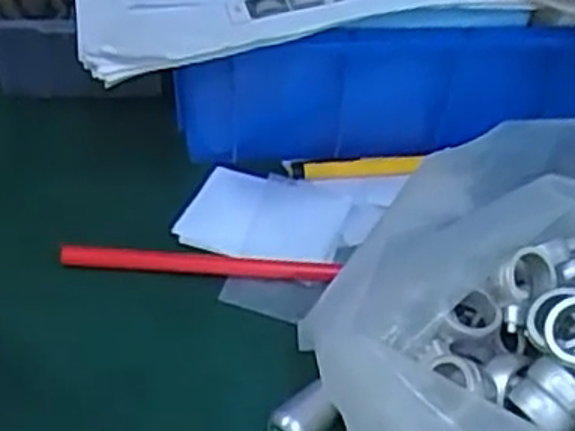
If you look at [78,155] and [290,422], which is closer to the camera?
[290,422]

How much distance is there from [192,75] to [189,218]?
7.5 cm

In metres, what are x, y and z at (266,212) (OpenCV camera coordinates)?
(-0.011, -0.001, 0.443)

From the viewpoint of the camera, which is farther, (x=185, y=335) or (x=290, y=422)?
(x=185, y=335)

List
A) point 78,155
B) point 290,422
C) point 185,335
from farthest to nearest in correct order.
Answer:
point 78,155
point 185,335
point 290,422

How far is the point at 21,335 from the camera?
40.3 cm

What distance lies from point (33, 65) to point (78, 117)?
37 millimetres

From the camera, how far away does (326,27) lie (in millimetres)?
402

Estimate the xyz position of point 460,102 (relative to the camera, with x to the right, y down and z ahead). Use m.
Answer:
(0.088, -0.057, 0.451)

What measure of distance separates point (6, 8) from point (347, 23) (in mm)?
194

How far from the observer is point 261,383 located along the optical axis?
38.0 centimetres

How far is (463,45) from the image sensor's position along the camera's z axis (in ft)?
1.406

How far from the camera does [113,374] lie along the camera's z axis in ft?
1.268

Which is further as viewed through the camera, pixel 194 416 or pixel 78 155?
pixel 78 155

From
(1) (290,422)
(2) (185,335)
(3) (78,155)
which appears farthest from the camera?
(3) (78,155)

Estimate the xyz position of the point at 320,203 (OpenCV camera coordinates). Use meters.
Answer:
(0.017, -0.006, 0.451)

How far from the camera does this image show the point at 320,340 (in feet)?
1.083

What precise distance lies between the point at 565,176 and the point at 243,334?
157 millimetres

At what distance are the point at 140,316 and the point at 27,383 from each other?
6.0 cm

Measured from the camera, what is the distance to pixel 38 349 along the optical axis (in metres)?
0.398

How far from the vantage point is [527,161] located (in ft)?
1.136

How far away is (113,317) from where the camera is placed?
410 mm

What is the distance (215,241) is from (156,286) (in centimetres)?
3.7
